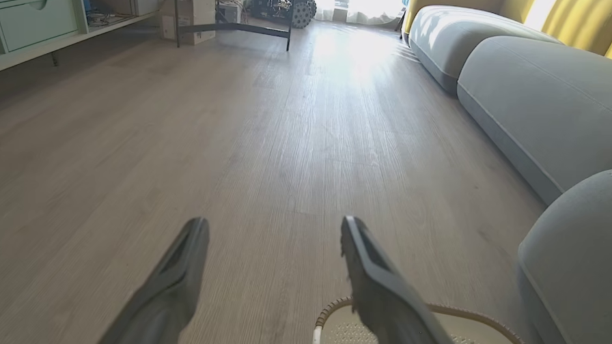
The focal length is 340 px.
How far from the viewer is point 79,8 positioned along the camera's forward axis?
1358 millimetres

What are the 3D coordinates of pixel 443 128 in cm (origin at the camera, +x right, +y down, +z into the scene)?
(59.0, -18.6, 148.7)

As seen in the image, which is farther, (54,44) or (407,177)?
(54,44)

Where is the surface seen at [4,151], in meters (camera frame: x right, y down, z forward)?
(-0.898, -0.062, 0.917)

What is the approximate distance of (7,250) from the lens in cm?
63.4

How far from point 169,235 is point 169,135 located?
1.635 feet

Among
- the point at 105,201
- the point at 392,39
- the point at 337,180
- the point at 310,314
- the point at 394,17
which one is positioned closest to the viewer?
the point at 310,314

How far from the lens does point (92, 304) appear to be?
1.854 ft

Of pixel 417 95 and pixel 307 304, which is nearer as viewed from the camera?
pixel 307 304

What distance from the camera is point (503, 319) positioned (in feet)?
2.189

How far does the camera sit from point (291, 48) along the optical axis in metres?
2.420

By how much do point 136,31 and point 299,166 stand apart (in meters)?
1.979

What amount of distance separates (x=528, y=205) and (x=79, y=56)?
2.137 metres

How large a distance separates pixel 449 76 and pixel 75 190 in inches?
70.30

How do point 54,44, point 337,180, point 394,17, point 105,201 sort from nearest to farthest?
point 105,201 → point 337,180 → point 54,44 → point 394,17

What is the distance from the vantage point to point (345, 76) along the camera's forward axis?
1978 millimetres

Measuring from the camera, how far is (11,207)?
0.736 metres

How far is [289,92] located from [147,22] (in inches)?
55.94

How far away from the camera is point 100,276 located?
24.27 inches

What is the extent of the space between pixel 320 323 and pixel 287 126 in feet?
3.121

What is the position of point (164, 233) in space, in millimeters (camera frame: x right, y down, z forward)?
(-324, 142, 738)

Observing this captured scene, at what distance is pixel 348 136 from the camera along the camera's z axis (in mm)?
1292

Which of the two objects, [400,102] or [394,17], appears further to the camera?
[394,17]
